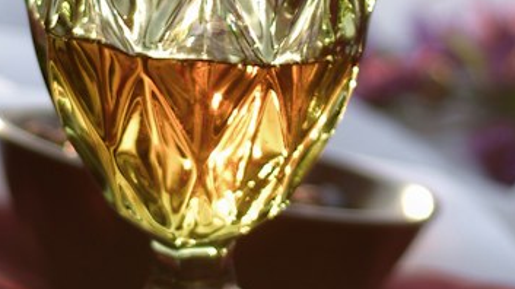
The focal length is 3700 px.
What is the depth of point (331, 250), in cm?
98.6
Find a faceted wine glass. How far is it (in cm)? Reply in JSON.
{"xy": [197, 82], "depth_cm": 87.2}
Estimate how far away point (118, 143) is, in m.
0.892
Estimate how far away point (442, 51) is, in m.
1.220
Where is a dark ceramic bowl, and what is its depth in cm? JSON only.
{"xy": [270, 260], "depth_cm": 98.9}
